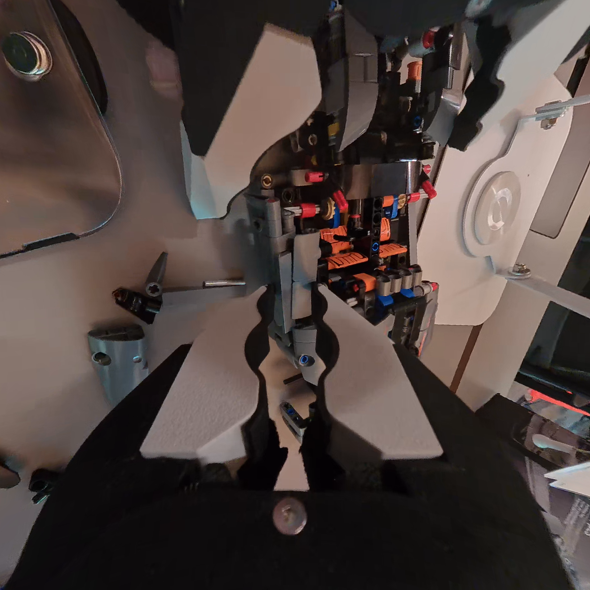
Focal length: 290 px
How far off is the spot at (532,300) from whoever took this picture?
15.2 in

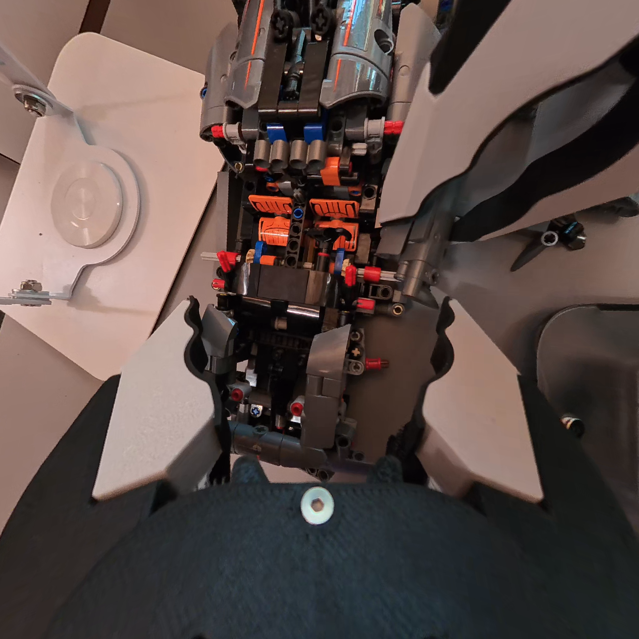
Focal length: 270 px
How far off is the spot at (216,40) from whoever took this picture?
5.0 in

